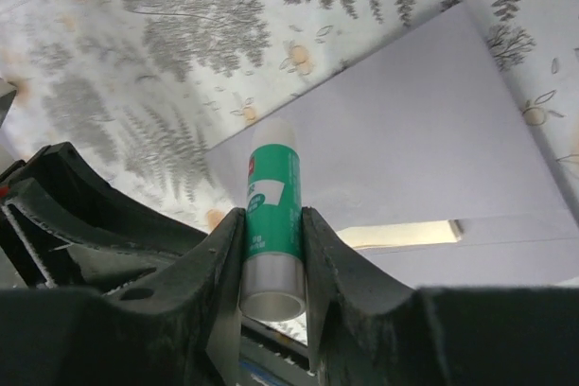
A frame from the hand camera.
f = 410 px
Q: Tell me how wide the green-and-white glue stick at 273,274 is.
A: I'd say 1.7 cm.
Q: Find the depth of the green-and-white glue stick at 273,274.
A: It's roughly 11.3 cm from the lens.
